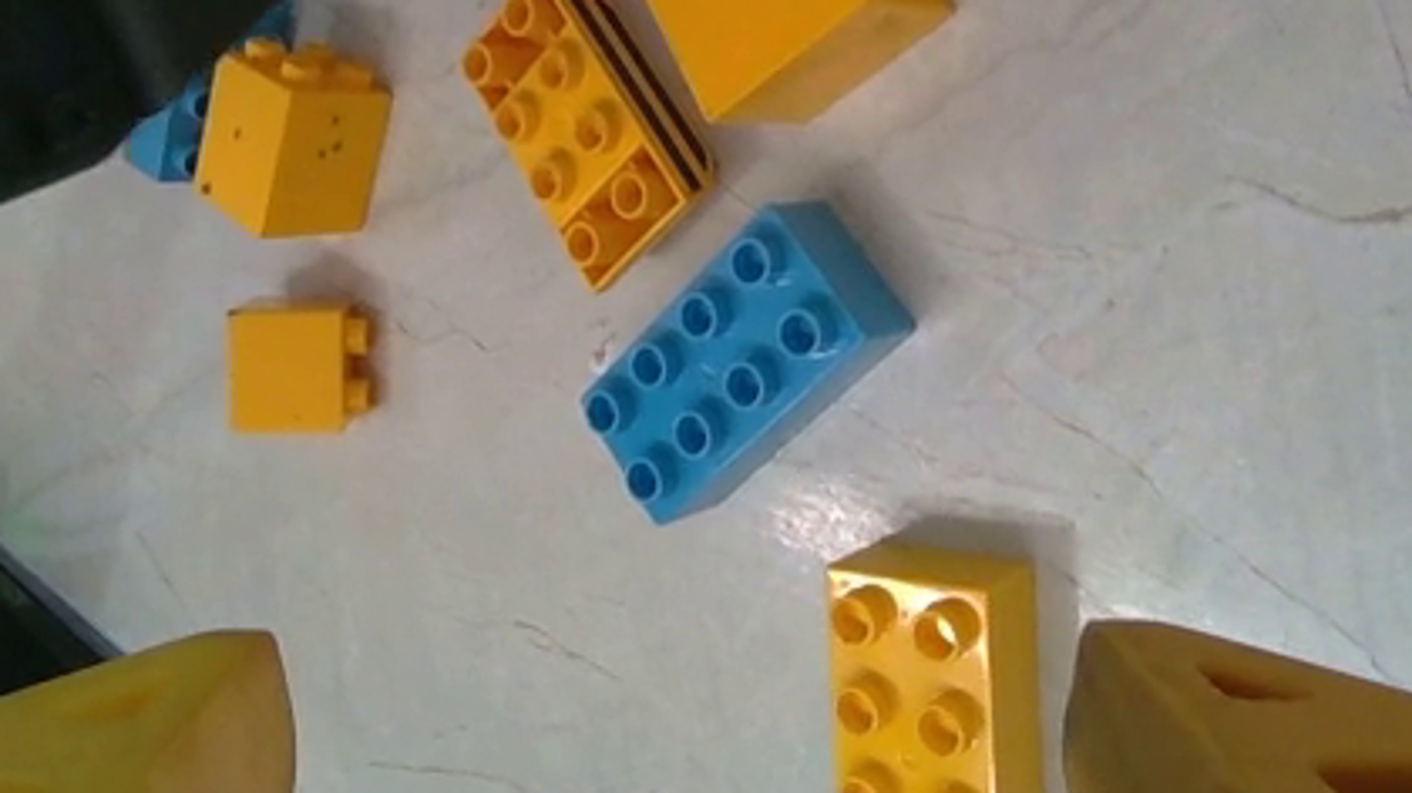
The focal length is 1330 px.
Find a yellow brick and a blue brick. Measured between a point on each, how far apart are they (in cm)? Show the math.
Yellow brick: pixel (939, 700), depth ≈ 22.1 cm
Blue brick: pixel (751, 361), depth ≈ 24.1 cm
Offset in the image plane ≈ 6.2 cm
Depth offset = 24.1 - 22.1 = 2.0 cm
Total distance = √(offset in the image plane² + depth offset²) = √(6.2² + 2.0²) = 6.5 cm
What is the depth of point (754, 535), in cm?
27.0
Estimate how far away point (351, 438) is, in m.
0.352
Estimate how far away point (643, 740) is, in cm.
29.2
